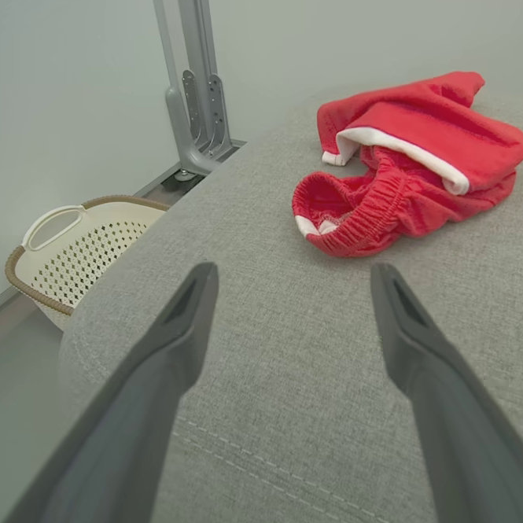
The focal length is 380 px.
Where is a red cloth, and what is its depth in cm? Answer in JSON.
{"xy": [441, 153], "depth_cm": 23.5}
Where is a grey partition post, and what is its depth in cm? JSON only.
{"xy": [197, 106], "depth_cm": 94.7}
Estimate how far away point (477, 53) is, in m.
0.676
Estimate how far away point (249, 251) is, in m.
0.250
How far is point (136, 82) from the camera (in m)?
0.735
